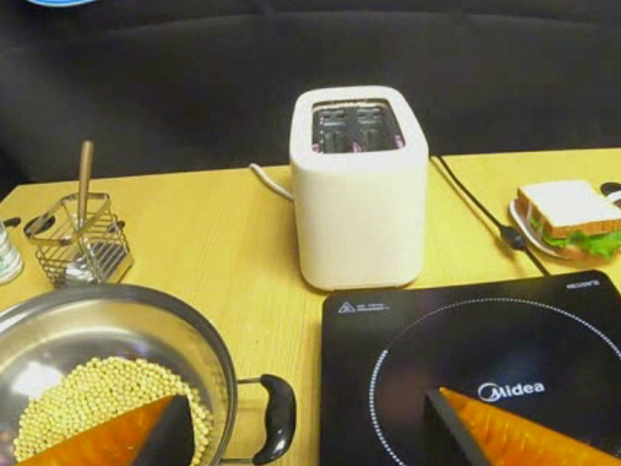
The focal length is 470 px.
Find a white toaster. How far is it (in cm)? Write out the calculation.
Location: (358, 188)
Opposite edges: (290, 190), (426, 185)
Size in pixels = sqrt((426 - 290)**2 + (190 - 185)**2) = 136 px
Physical size ~ 12.4 cm
Distance from the camera = focal length * physical size / size in pixels = 470 * 12.4 / 136 = 42.9 cm
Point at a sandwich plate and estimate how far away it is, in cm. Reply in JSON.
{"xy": [572, 217], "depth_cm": 46.6}
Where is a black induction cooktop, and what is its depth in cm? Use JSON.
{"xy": [517, 348], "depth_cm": 32.5}
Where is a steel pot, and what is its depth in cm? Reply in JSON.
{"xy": [28, 345], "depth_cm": 36.3}
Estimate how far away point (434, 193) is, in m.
0.64
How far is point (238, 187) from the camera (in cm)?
72.3
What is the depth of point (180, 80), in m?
0.77
